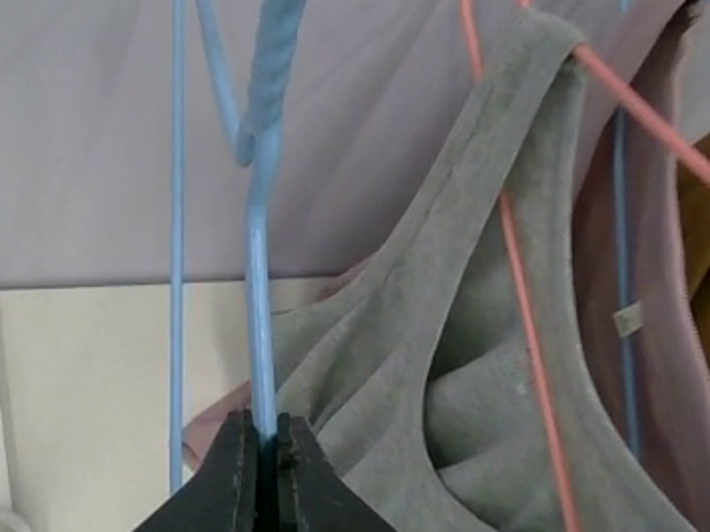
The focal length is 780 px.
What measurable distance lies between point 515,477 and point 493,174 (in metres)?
0.127

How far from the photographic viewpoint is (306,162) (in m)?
0.523

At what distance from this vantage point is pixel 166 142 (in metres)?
0.476

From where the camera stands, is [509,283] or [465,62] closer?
[509,283]

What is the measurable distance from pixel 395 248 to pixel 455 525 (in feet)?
0.486

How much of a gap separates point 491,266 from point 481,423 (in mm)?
70

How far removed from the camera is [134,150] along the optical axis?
0.477 metres

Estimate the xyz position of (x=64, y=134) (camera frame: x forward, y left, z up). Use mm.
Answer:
(449, 171, 77)

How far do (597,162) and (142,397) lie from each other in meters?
0.365

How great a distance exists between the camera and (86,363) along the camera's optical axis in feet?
1.872

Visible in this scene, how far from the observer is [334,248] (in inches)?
24.88

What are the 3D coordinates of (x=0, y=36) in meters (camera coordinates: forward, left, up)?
(0.379, 0.176, 0.114)

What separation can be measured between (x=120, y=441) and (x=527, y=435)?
341 millimetres

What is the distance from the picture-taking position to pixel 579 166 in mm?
377

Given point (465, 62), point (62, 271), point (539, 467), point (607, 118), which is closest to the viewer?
point (539, 467)

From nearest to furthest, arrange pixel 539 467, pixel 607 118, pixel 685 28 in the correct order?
1. pixel 539 467
2. pixel 685 28
3. pixel 607 118

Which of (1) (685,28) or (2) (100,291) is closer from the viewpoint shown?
(1) (685,28)

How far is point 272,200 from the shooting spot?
554 millimetres

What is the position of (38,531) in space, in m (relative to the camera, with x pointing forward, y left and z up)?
(0.501, 0.216, -0.181)

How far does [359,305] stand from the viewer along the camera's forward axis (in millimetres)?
444

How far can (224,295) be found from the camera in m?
0.630

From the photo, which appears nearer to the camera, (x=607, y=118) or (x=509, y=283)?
(x=509, y=283)

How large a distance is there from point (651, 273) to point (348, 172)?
266 mm
